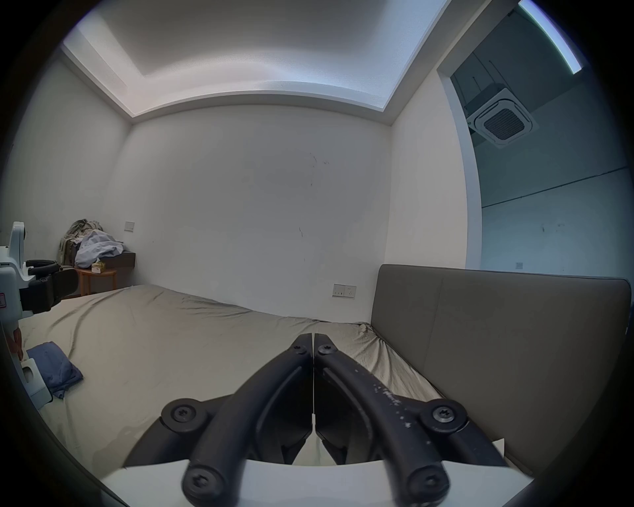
Prompt: What's the length of the vector from the surface at x=455, y=158 to the surface at x=306, y=246 (centimetres)? A rough figure will do. Reply in plain English.
Response: About 112 cm.

Prompt: depth from camera for the surface at x=315, y=149
In centimetres, please. A rough figure will do. Reply in plain English.
Response: I'd say 141 cm.

Prompt: What's the distance to the surface at x=457, y=146 from the camera position (centimetres)? A rough figure will do. Reply in plain English.
Response: Roughly 64 cm from the viewpoint.

Prompt: Please determine whether the surface at x=416, y=186 is closer to the camera than the surface at x=306, y=246. Answer yes or no.
Response: yes

